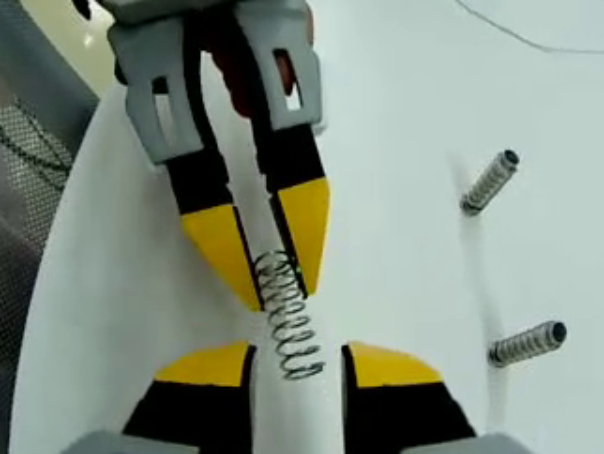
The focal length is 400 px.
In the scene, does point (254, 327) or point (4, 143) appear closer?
point (254, 327)

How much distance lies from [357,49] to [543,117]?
18.5 centimetres

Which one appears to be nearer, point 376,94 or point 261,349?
point 261,349

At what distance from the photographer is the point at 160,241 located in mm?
220

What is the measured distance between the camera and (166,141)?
14.1cm

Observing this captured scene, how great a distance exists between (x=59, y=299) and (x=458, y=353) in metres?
0.228

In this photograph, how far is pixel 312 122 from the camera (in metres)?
0.149

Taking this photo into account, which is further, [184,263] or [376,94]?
[376,94]

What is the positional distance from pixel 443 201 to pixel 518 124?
0.402ft

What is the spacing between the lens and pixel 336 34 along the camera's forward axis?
0.322m

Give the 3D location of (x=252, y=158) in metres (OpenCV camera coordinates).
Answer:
(-0.032, -0.044, 0.251)

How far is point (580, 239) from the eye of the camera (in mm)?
250

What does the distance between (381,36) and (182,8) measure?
9.79 inches

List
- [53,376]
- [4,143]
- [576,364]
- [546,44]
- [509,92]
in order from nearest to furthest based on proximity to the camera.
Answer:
[53,376] < [576,364] < [4,143] < [509,92] < [546,44]

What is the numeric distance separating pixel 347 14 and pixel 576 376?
36.5 centimetres

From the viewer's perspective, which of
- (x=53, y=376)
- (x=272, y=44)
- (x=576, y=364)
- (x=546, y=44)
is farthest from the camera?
(x=546, y=44)

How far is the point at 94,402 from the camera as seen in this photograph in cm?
17.2

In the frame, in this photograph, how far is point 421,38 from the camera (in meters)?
0.336

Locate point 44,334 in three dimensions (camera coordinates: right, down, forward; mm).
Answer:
(-143, 67, 184)

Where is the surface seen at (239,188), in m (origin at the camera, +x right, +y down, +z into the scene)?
(-0.039, -0.023, 0.241)

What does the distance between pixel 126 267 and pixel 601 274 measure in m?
0.326

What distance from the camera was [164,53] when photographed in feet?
0.452

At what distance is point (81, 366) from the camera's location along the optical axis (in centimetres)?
18.0
